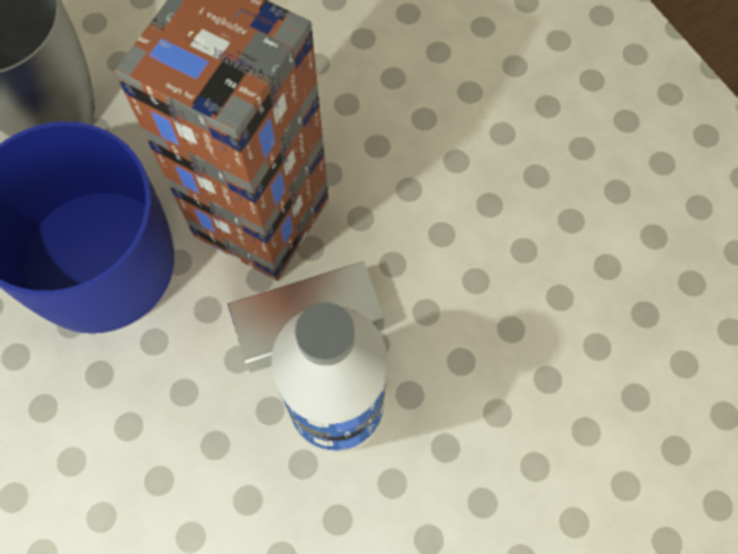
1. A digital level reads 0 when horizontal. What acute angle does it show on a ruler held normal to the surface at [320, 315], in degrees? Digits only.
90
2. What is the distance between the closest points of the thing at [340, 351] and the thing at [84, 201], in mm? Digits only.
115
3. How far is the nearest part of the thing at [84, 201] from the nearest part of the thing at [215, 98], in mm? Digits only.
11
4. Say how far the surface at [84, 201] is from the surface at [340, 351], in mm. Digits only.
320
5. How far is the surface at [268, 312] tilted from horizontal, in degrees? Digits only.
0
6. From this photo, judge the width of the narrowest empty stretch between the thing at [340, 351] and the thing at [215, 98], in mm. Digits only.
71
